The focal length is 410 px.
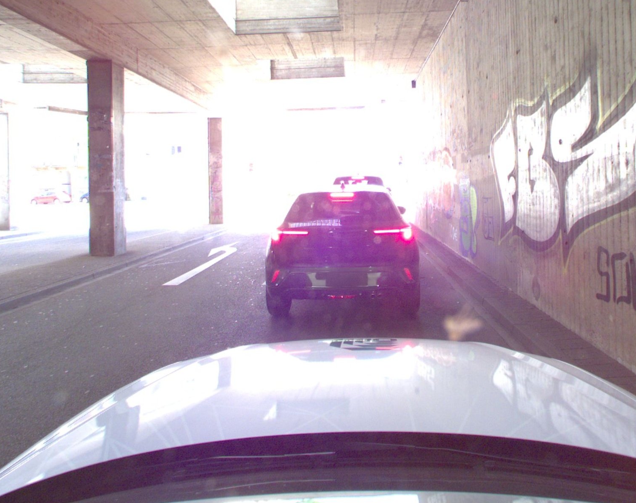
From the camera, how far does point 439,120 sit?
933 centimetres

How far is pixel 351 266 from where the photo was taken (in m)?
4.35

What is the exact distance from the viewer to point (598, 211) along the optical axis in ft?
10.5

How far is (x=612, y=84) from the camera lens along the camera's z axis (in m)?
2.86

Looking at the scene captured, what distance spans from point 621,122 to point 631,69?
387 mm

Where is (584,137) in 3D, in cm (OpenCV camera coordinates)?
(239, -99, 335)

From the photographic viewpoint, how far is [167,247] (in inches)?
408

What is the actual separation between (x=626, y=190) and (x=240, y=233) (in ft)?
38.4

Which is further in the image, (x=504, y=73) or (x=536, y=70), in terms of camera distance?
(x=504, y=73)

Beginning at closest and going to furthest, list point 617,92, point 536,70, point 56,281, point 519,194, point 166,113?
point 617,92 < point 536,70 < point 519,194 < point 56,281 < point 166,113

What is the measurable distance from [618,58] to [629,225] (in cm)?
127

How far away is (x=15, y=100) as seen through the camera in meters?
15.7

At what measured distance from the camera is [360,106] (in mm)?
16770

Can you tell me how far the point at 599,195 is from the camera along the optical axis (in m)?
3.19

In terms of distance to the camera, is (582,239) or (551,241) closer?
(582,239)

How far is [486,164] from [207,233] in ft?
30.1

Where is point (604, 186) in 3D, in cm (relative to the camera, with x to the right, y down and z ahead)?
(235, -52, 311)

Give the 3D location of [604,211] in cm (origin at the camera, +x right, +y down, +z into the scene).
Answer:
(236, -32, 315)

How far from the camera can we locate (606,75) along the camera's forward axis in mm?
2905

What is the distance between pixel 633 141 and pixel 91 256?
9462 mm

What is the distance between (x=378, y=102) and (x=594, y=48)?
44.3ft

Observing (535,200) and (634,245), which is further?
(535,200)

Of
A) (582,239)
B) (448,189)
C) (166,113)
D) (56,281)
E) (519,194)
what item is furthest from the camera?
(166,113)
